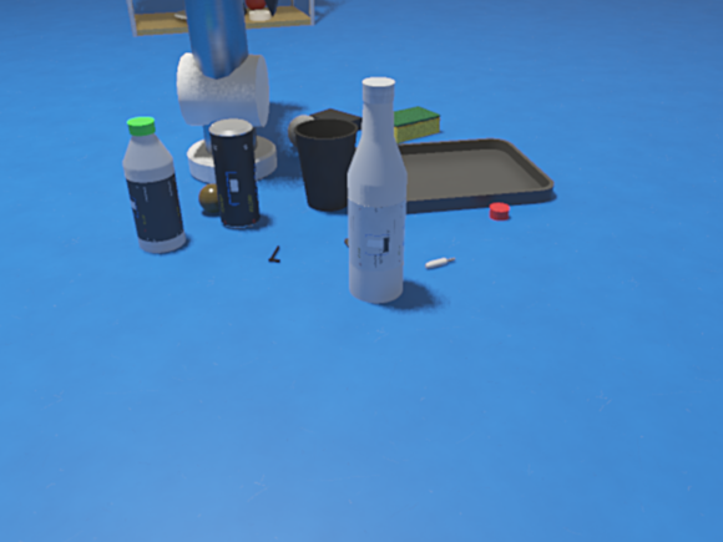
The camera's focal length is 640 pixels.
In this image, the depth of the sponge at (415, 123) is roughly 113 centimetres.
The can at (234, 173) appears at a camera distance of 80 centimetres.
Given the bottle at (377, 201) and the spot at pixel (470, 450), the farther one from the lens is the bottle at (377, 201).
